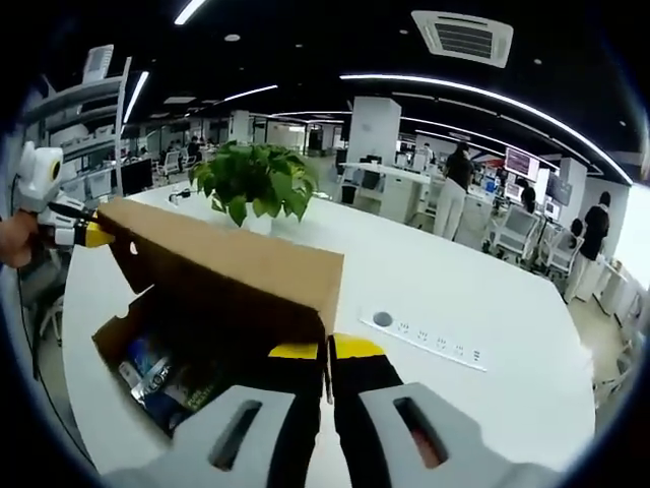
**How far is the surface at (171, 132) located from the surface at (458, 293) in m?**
7.05

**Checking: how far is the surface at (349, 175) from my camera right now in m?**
4.63

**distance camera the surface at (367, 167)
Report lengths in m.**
3.24

